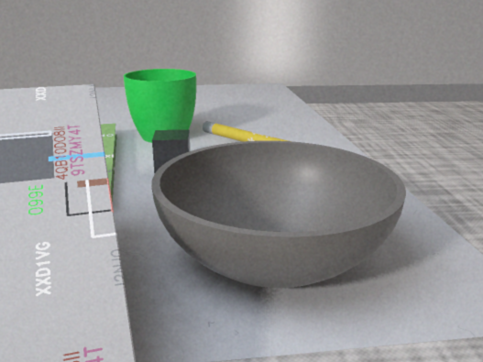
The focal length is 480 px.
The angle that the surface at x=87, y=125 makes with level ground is 21°.
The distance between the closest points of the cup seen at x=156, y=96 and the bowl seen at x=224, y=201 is 0.150 metres.
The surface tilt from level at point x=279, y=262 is 72°.
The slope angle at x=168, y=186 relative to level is 78°.
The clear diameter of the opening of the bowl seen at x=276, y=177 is 0.118 metres.
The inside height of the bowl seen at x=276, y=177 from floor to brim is 0.045 metres.
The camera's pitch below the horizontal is 22°.
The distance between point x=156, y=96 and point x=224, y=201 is 0.173 metres.
